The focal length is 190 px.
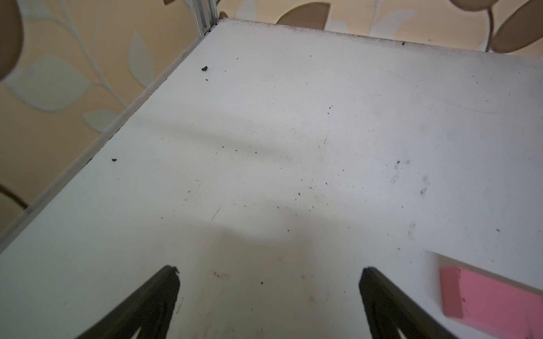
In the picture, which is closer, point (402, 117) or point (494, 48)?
point (402, 117)

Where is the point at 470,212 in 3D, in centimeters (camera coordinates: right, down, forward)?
(16.8, 3.5, 15.8)

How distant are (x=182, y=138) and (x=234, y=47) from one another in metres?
0.19

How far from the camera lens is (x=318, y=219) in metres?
0.16

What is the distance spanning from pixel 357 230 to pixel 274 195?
0.239 ft

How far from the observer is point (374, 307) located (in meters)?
0.08

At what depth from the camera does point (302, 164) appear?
185 millimetres

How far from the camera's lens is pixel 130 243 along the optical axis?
149mm

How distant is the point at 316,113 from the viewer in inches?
8.79

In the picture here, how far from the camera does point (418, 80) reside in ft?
0.84

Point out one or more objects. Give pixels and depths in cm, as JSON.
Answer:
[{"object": "pink block", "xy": [493, 302], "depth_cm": 11.5}]

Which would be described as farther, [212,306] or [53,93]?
[53,93]

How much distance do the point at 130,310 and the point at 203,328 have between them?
75 millimetres

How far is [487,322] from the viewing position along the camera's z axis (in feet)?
0.36

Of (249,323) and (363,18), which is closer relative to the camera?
(249,323)

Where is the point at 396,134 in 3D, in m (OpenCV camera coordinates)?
(0.136, -0.034, 0.205)

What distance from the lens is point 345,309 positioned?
4.93 inches

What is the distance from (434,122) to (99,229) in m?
0.34
